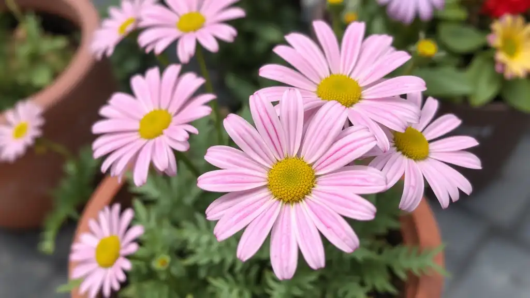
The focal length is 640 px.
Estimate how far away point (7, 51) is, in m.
0.411
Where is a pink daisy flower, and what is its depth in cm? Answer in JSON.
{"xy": [291, 182], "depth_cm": 21.1}
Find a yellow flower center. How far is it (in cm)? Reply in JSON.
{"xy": [339, 89], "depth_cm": 21.9}
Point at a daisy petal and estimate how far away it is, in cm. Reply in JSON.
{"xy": [284, 244], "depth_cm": 19.8}
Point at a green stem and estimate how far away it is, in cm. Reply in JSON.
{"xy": [210, 91], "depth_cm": 28.0}
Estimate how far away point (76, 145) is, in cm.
37.9
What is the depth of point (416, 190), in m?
0.208
